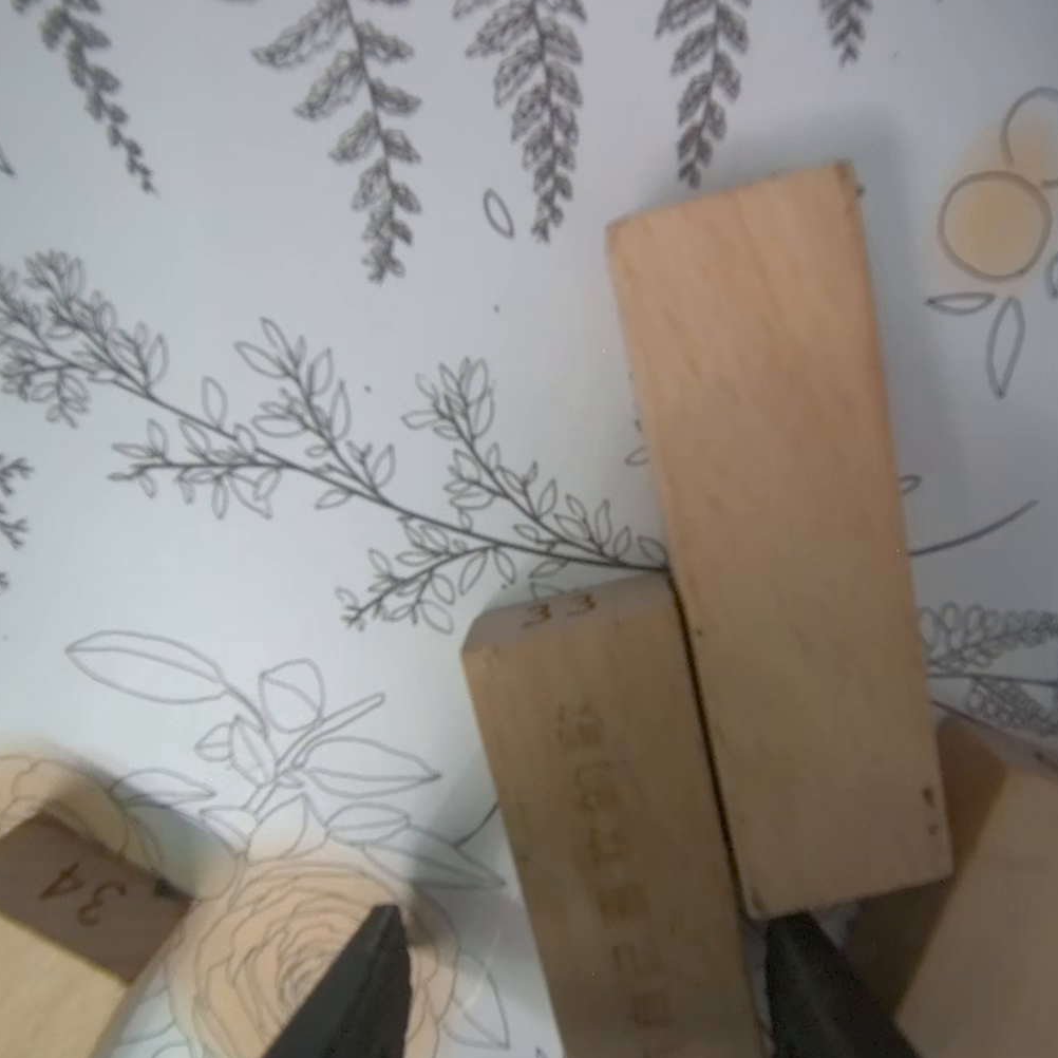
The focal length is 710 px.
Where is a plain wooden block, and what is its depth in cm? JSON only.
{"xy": [739, 270], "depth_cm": 7.5}
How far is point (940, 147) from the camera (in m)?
0.08
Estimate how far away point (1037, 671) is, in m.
0.10
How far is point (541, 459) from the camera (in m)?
0.09
